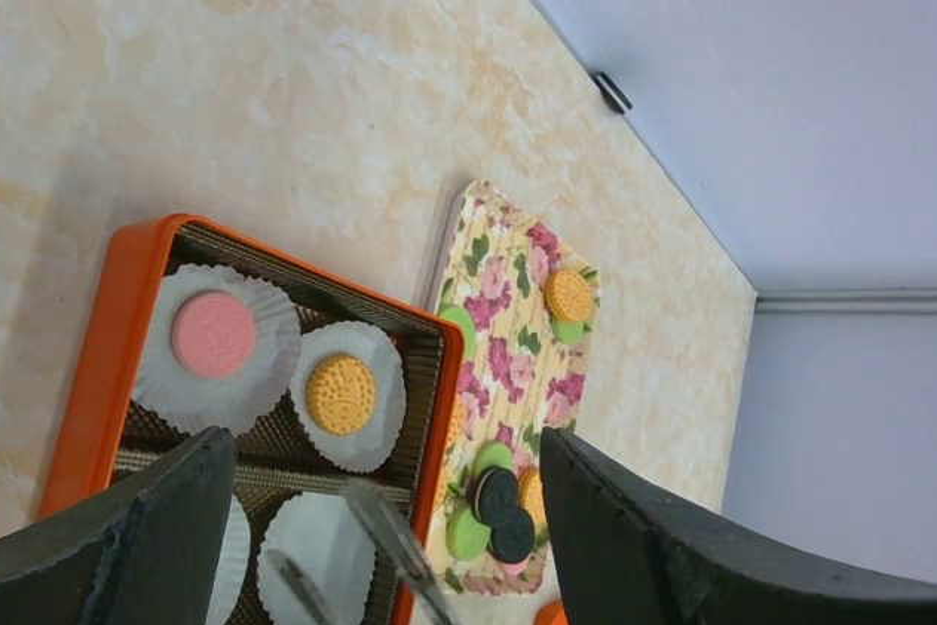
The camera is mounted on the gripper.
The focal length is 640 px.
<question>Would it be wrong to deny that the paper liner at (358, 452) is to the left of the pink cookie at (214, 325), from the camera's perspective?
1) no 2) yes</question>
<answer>1</answer>
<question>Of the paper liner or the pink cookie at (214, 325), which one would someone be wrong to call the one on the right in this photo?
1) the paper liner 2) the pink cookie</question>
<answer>2</answer>
